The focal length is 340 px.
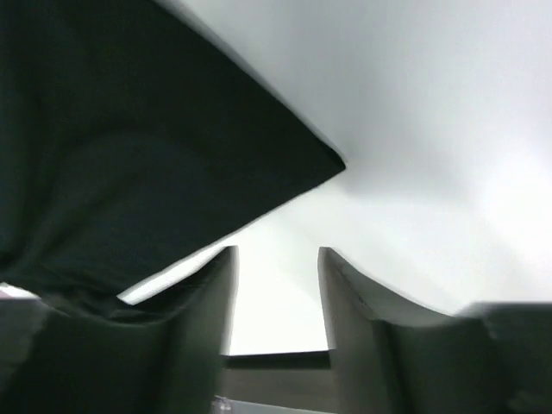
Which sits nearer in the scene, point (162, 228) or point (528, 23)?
point (528, 23)

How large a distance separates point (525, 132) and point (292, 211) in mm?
116

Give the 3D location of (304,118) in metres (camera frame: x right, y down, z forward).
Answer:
(0.011, -0.041, 0.151)

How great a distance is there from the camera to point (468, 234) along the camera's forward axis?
0.16 m

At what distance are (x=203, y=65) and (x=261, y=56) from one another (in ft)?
0.10

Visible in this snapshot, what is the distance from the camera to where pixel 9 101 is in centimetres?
20.4

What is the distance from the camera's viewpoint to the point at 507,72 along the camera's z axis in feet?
0.36

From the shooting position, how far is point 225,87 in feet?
0.50

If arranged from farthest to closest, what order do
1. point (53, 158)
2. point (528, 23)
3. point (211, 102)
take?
point (53, 158) > point (211, 102) > point (528, 23)

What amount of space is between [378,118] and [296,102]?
3.6 centimetres

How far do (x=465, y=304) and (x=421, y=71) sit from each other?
0.476 feet

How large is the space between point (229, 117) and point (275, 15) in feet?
0.17

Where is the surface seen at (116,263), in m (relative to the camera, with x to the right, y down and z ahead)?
(-0.139, 0.046, 0.286)

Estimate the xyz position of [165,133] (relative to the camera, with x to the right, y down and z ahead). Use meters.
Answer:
(-0.063, -0.042, 0.184)

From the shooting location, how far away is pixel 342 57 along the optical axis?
127mm

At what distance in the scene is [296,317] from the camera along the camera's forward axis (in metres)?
0.29

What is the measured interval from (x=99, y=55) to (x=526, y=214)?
0.21 metres

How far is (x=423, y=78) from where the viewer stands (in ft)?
0.40

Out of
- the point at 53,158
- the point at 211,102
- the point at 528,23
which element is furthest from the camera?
the point at 53,158

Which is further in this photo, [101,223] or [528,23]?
[101,223]

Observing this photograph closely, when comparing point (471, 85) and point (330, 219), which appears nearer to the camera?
point (471, 85)

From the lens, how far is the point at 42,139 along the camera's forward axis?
0.721 ft

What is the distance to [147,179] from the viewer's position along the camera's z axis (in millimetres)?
214
